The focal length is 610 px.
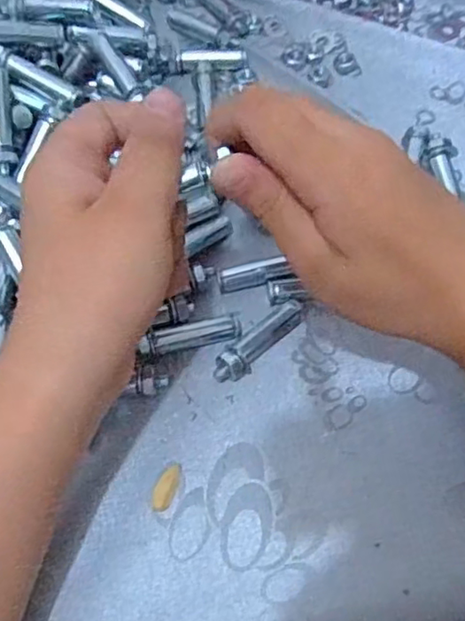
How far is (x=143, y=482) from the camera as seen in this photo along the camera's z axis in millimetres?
266

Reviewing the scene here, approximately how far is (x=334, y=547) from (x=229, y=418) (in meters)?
0.073

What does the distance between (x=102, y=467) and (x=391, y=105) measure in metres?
0.280

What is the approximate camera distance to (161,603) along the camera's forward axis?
0.798 ft

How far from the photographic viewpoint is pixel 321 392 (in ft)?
0.947

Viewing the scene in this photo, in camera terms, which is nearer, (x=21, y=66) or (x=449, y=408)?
(x=449, y=408)

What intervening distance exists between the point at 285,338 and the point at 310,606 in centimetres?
12.1

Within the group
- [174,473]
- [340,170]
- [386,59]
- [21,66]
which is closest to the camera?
[340,170]

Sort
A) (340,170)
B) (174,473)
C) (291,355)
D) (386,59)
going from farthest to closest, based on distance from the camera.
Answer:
(386,59), (291,355), (174,473), (340,170)

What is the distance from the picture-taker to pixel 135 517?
258mm

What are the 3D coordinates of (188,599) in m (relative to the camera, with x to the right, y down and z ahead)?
(-0.018, 0.117, 0.243)

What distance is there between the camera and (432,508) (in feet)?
0.861

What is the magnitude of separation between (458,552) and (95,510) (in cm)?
15.6

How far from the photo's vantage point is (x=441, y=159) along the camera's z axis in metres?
0.346

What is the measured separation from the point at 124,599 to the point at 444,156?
281mm

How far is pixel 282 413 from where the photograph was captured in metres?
0.283

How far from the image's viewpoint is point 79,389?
7.83 inches

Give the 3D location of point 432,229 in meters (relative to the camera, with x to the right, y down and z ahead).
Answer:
(0.071, -0.028, 0.216)

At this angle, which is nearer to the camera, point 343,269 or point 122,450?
point 343,269

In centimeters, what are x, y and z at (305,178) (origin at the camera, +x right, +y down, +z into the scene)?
(2.5, -4.4, 20.8)

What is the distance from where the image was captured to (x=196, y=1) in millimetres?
428

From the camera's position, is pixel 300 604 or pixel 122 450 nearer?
pixel 300 604
